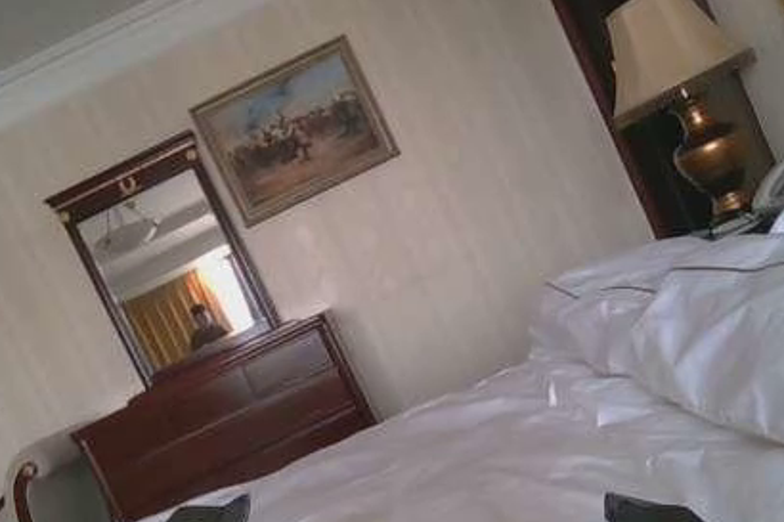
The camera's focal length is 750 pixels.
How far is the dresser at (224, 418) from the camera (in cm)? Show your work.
True span ~ 113.5 cm
Edges: (95, 470), (349, 369)
Apparent span = sqrt((349 - 95)**2 + (470 - 369)**2) = 273 px
Depth = focal length * true span / apparent span = 750 * 113.5 / 273 = 311.8 cm
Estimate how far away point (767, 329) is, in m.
0.663
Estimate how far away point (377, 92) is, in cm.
348.6
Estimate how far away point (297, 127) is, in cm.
347.6
